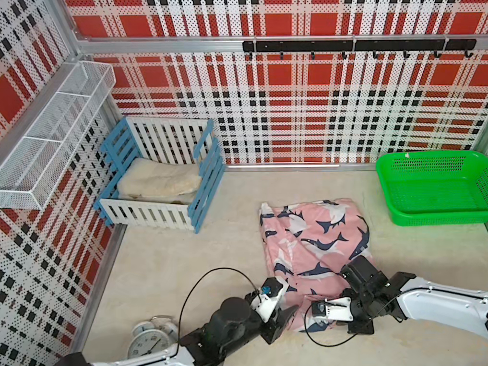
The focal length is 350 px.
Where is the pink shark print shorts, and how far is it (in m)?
(308, 246), 1.032 m
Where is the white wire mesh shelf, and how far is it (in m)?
(30, 171), 0.705 m
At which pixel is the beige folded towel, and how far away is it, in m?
(142, 178), 1.140 m
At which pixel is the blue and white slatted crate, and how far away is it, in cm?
(160, 171), 117.5 cm
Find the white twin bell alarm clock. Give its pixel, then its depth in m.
(153, 336), 0.832 m
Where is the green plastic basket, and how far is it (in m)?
(430, 188), 1.183 m
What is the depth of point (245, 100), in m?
1.09
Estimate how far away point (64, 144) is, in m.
0.71
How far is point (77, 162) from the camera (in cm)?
94.3
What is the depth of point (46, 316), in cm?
82.1
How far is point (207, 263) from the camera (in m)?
1.01
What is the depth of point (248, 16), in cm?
87.5
